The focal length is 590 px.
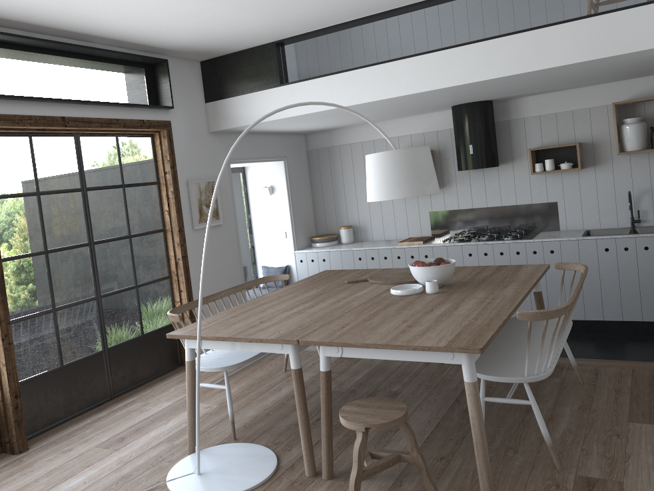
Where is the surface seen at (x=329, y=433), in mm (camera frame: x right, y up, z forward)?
(16, -976, 3137)

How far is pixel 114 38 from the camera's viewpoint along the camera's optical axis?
14.6 feet

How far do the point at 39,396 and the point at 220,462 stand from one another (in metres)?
1.61

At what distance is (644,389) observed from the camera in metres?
3.90

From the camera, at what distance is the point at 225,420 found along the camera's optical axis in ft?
13.4

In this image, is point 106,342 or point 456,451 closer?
point 456,451

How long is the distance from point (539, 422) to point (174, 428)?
233 centimetres

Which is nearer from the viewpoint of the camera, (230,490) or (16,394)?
(230,490)

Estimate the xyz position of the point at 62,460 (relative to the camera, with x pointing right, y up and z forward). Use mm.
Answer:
(-1661, -1351, 3702)

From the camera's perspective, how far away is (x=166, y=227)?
530 cm

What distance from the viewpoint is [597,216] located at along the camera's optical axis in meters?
5.96

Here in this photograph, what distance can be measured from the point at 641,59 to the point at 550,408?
261 centimetres

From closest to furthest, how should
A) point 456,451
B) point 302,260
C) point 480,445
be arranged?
point 480,445
point 456,451
point 302,260

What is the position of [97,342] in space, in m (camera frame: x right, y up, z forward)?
(-1.81, -0.76, 4.62)

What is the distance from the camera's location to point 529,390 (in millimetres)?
3076

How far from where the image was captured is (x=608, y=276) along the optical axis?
5476mm

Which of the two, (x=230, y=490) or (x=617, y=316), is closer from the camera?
(x=230, y=490)

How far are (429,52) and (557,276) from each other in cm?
251

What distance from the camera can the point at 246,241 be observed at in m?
7.15

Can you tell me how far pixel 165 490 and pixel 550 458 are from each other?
203 cm

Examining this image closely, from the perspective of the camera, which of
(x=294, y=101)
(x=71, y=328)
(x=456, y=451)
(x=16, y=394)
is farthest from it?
(x=294, y=101)

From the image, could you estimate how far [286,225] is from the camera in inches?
276

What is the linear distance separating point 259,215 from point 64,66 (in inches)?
126
